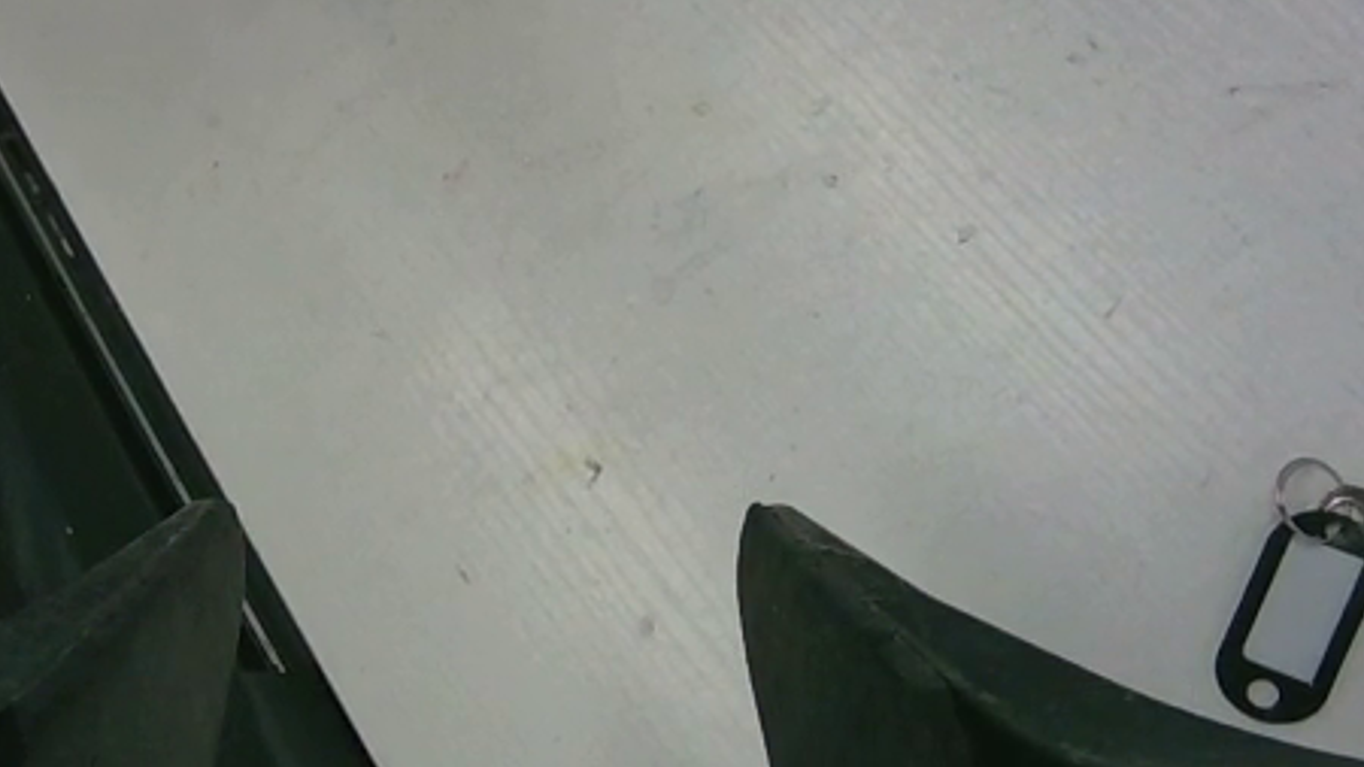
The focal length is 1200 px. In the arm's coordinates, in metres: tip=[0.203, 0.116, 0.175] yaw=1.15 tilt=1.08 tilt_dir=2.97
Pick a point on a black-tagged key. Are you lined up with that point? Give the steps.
Black-tagged key: at (1320, 568)
Where the gripper would land if lowered vertically: (780, 556)
Error right in the image ≈ 0.120 m
Error up in the image ≈ -0.003 m
Image right, in the arm's axes = (cos(yaw), sin(yaw)) = (cos(1.15), sin(1.15)) = (0.408, 0.913)
Image up, in the arm's axes = (-sin(yaw), cos(yaw)) = (-0.913, 0.408)
Move = error right * image right + error up * image up = 0.120 * (0.408, 0.913) + (-0.003) * (-0.913, 0.408) = (0.052, 0.108) m
Goal = tip + move = (0.203, 0.116) + (0.052, 0.108) = (0.255, 0.224) m
Length of the move = sqrt(0.052^2 + 0.108^2) = 0.120 m
Lined up (within 0.02 m)? 0.120 >= 0.02, so no
